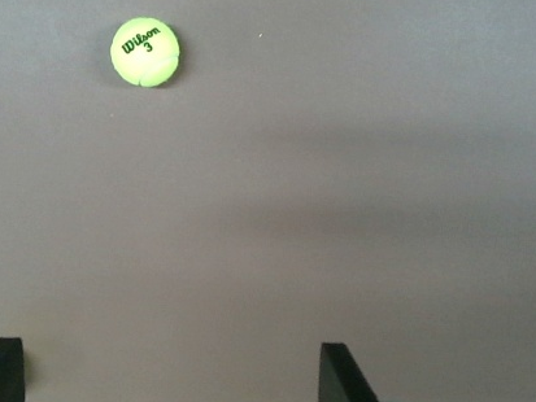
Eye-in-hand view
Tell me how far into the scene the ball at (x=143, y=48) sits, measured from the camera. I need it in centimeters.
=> about 48.4 centimeters
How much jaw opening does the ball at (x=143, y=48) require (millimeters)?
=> about 66 millimeters
